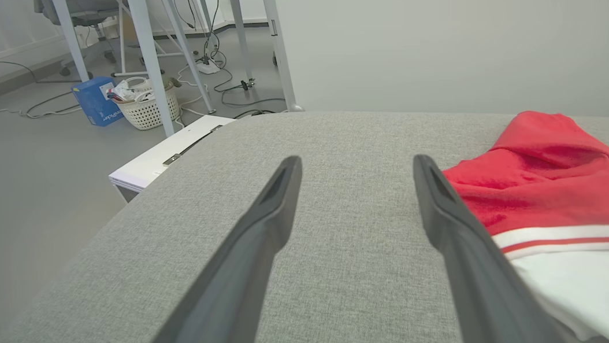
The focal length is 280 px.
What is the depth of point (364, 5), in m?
0.562
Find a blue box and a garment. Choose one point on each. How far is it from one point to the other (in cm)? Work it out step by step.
Blue box: pixel (100, 109), depth ≈ 129.2 cm
Garment: pixel (604, 235), depth ≈ 18.6 cm
Gap in the image plane ≈ 135.8 cm
Depth gap = 129.2 - 18.6 = 110.6 cm
Straight-line distance = sqrt(gap in the image plane^2 + depth gap^2) = sqrt(135.8^2 + 110.6^2) = 175.1 cm
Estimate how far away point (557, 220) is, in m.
0.192
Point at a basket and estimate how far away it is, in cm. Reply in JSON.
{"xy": [141, 115], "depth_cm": 121.6}
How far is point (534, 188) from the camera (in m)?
0.200
